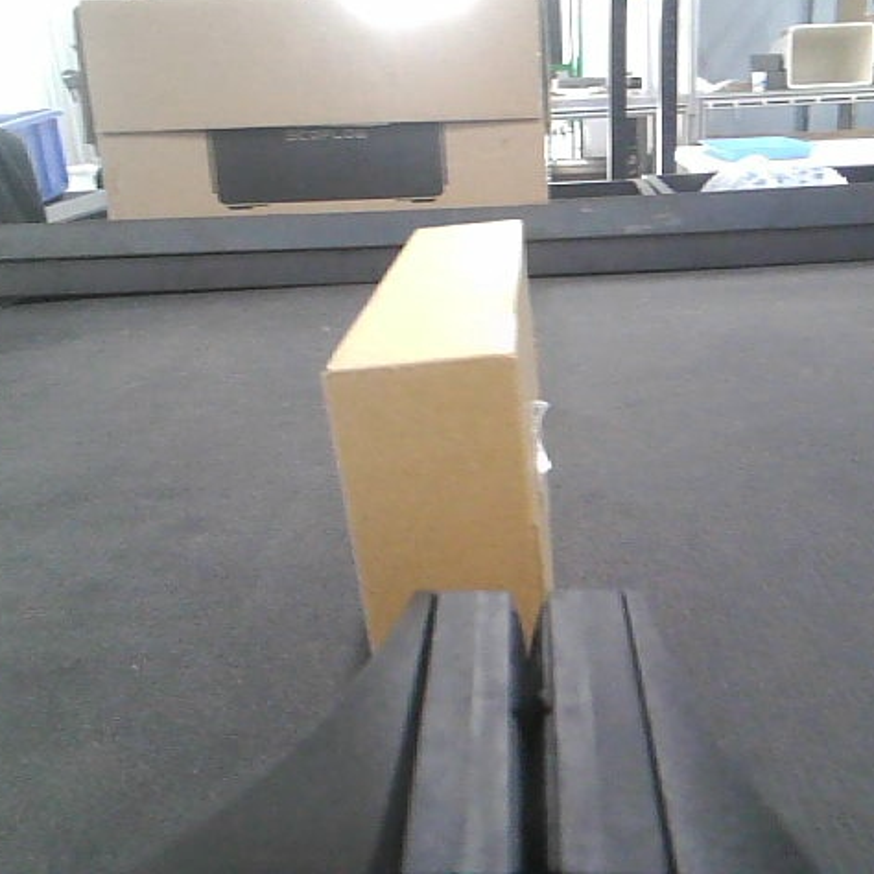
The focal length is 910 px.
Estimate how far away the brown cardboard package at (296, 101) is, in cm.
97.9
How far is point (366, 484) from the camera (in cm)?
25.9
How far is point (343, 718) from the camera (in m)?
0.093
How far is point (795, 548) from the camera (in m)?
0.448
